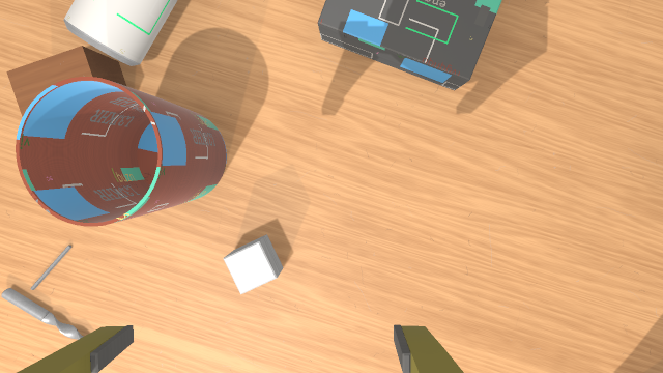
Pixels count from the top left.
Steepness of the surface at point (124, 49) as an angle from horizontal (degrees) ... 62°
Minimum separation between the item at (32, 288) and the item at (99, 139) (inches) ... 3.2 in
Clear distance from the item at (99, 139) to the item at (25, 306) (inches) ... 5.1 in
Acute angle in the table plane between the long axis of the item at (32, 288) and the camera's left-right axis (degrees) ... 47°
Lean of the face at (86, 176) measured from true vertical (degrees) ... 1°
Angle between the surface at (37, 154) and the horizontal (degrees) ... 90°
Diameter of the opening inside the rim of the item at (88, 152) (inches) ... 2.9 in
